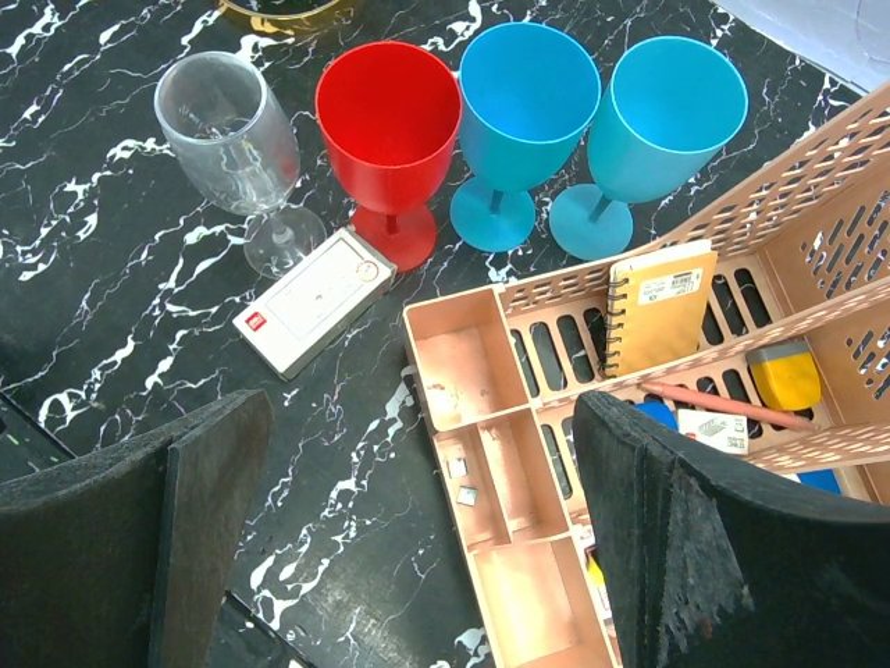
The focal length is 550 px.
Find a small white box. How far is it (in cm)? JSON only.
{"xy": [313, 302], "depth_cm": 40.8}
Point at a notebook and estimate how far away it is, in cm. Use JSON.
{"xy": [659, 288], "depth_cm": 38.8}
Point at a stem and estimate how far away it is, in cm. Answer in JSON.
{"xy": [598, 212], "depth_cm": 45.7}
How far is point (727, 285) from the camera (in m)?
0.468
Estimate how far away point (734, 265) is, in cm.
47.1
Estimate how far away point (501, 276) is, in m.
0.461
